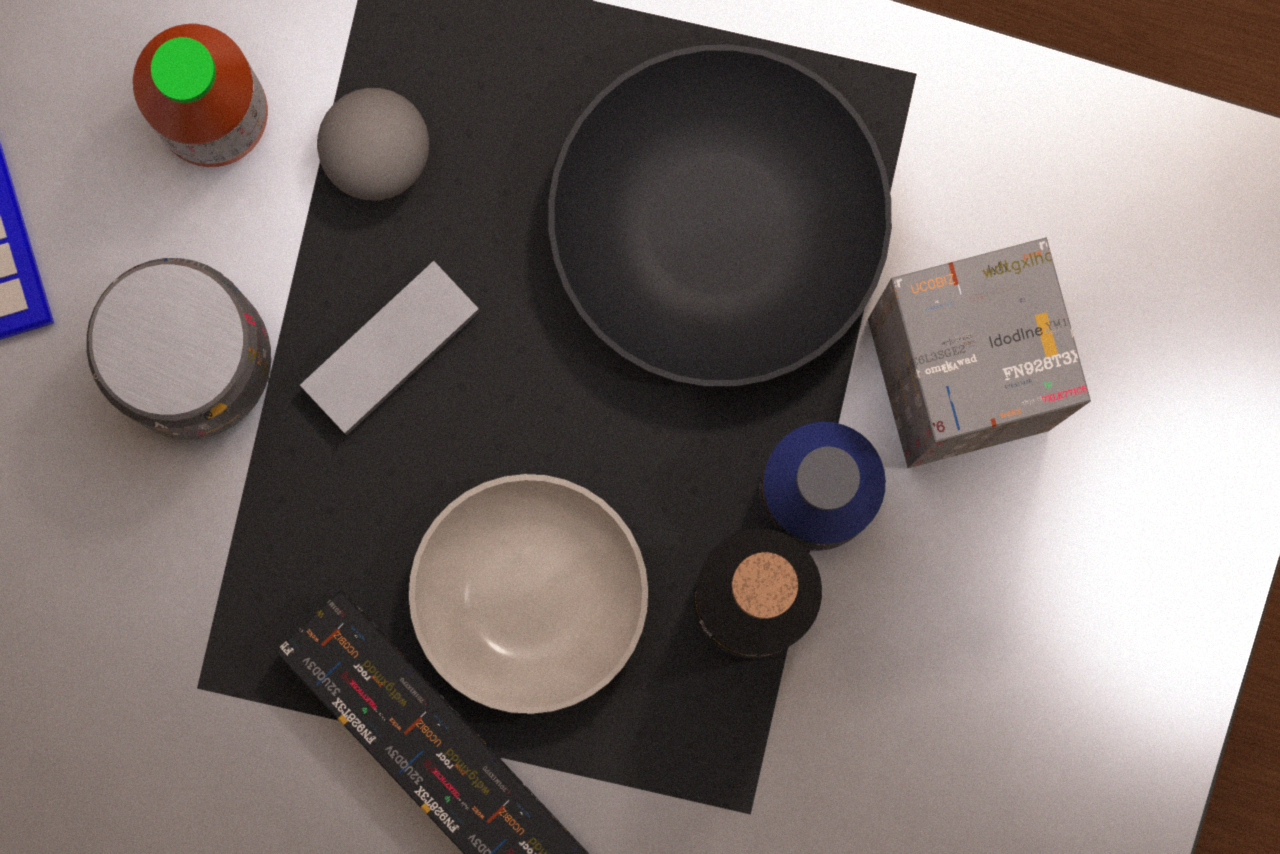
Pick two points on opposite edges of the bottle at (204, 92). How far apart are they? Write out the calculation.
Actual size ≈ 5.7 cm
Edges: (150, 125), (249, 66)
Size in pixels = sqrt((249 - 150)^2 + (125 - 66)^2) = 115 px
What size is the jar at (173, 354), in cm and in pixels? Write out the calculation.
Actual size ≈ 8.2 cm
Edges: (118, 409), (238, 290)
Size in pixels = sqrt((238 - 118)^2 + (409 - 290)^2) = 169 px
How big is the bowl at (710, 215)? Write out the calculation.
Actual size ≈ 17.2 cm
Edges: (548, 215), (891, 215)
Size in pixels = 891 - 548 = 343 px
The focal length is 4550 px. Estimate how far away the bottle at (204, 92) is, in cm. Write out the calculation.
Depth = focal length * actual size / size in pixels = 4550 * 5.7 / 115 = 225.5 cm
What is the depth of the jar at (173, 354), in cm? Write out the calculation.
Depth = focal length * actual size / size in pixels = 4550 * 8.2 / 169 = 220.8 cm
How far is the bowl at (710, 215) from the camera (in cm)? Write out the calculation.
Depth = focal length * actual size / size in pixels = 4550 * 17.2 / 343 = 228.2 cm
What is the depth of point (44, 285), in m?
2.323
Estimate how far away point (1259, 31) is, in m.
3.146
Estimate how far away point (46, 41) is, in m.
2.331
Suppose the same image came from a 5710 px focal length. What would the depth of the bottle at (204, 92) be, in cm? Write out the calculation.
Depth = focal length * actual size / size in pixels = 5710 * 5.7 / 115 = 283.0 cm
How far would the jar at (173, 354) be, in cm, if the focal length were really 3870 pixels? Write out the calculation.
Depth = focal length * actual size / size in pixels = 3870 * 8.2 / 169 = 187.8 cm
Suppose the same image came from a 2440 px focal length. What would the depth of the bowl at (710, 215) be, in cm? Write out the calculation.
Depth = focal length * actual size / size in pixels = 2440 * 17.2 / 343 = 122.4 cm
